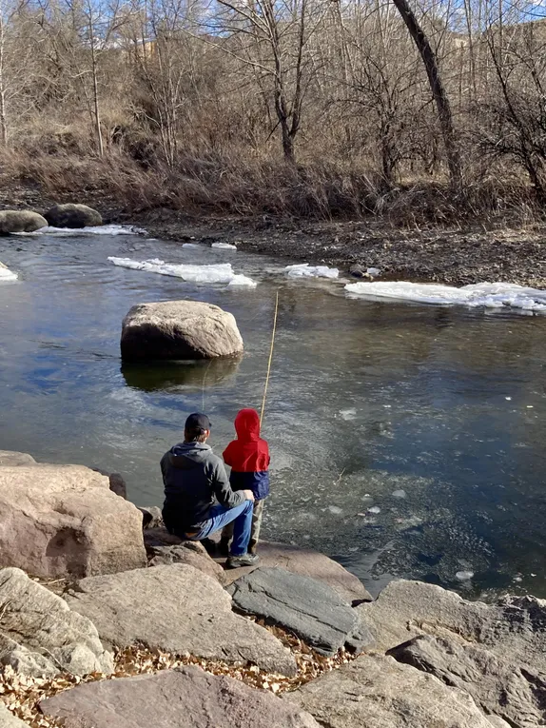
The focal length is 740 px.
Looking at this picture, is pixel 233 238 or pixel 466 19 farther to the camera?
pixel 466 19

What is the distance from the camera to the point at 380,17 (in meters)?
23.0

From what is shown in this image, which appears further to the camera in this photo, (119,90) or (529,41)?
(119,90)

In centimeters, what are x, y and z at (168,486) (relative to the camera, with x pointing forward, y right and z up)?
(512, -72, -84)

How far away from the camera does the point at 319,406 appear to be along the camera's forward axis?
831 cm

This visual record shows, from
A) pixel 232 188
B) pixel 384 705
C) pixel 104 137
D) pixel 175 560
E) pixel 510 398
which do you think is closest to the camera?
pixel 384 705

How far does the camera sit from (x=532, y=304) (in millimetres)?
12852

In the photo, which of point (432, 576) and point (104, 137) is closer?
point (432, 576)

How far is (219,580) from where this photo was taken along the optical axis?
4.82 m

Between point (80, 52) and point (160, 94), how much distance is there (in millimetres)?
13251

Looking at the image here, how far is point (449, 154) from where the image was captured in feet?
62.5

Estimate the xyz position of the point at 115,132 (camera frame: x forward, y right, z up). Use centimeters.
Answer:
(3003, -635, 932)

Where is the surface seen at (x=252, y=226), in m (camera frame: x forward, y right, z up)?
(20.62, -0.57, 3.80)

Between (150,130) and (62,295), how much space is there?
17.7m

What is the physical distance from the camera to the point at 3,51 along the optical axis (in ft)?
109

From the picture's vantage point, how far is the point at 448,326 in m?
11.9

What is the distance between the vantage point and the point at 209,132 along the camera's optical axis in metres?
26.7

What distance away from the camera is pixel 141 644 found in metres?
3.68

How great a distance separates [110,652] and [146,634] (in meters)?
0.22

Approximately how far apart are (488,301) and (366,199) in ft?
25.1

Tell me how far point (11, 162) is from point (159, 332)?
21.4m

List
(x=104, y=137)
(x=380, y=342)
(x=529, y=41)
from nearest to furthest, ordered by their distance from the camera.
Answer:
(x=380, y=342) → (x=529, y=41) → (x=104, y=137)

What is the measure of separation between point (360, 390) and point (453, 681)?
529cm
